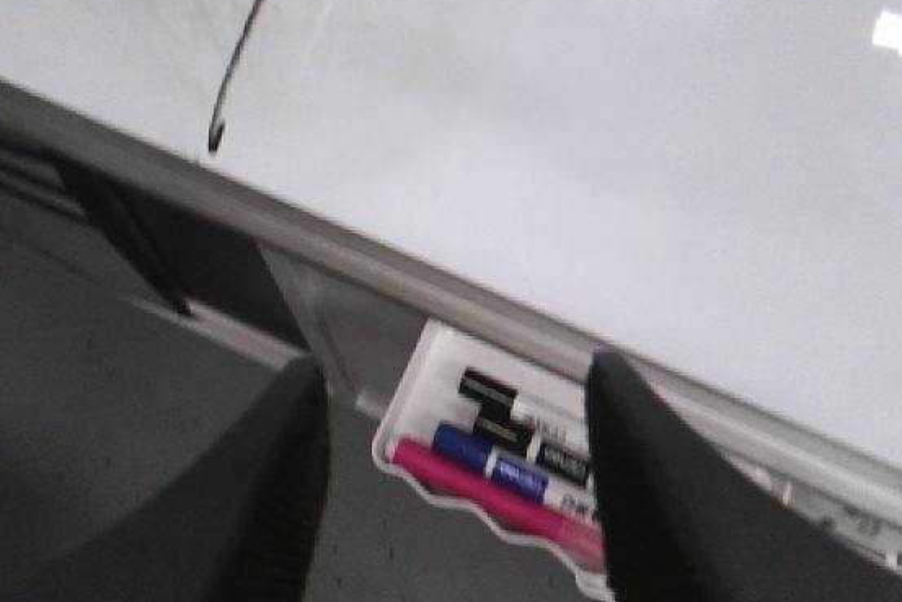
| the marker at (519, 513) camera depth | 40.1 cm |
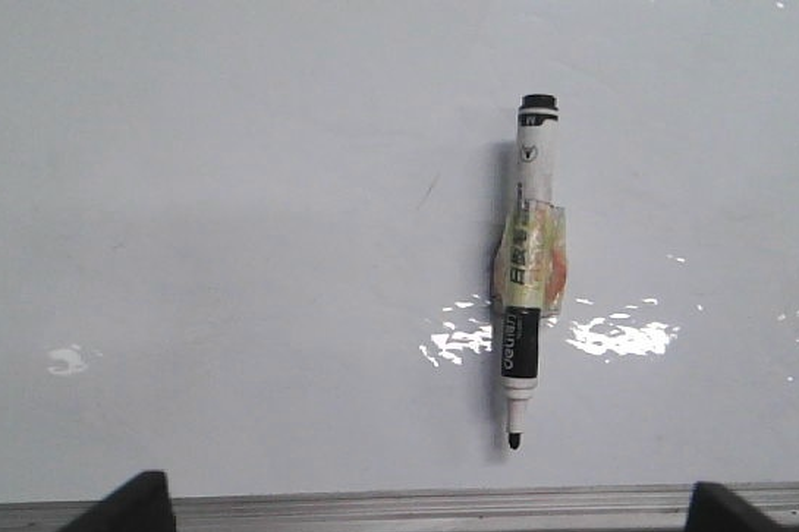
| the whiteboard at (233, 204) camera depth | 29.0 cm |
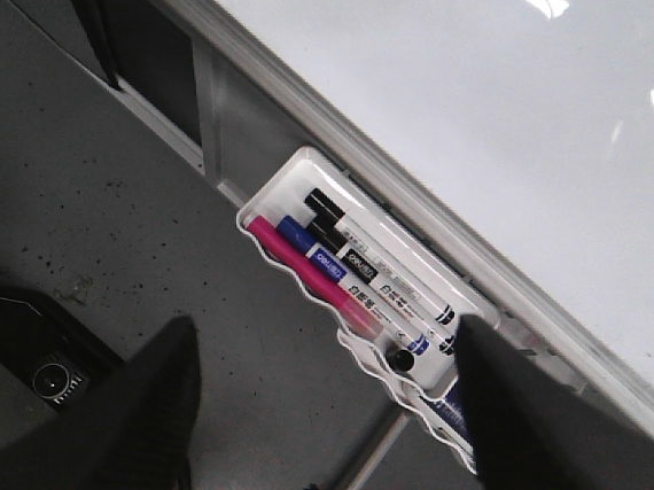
| the marker at (359, 320) camera depth | 41.4 cm |
